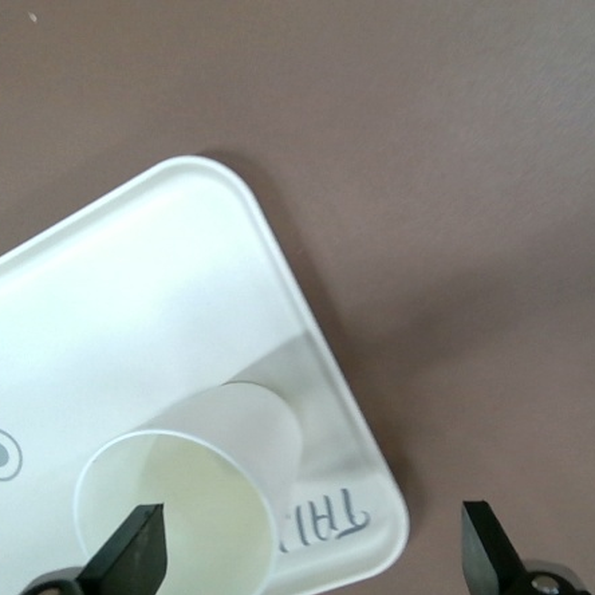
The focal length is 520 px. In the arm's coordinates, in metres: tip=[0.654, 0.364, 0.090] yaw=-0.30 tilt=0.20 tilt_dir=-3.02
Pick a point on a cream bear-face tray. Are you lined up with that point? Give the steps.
Cream bear-face tray: at (158, 298)
Spot straight below the gripper: (355, 415)
Error right in the picture ≈ -0.097 m
Error up in the picture ≈ 0.055 m
Picture right, in the arm's axes = (cos(yaw), sin(yaw)) = (cos(-0.30), sin(-0.30)) = (0.955, -0.296)
Picture up, in the arm's axes = (-sin(yaw), cos(yaw)) = (0.296, 0.955)
Move = error right * picture right + error up * picture up = -0.097 * (0.955, -0.296) + 0.055 * (0.296, 0.955) = (-0.076, 0.081) m
New position = tip + move = (0.654, 0.364) + (-0.076, 0.081) = (0.578, 0.445) m
Distance to move = sqrt((-0.076)^2 + 0.081^2) = 0.111 m
Lined up (within 0.02 m)? 0.111 >= 0.02, so no
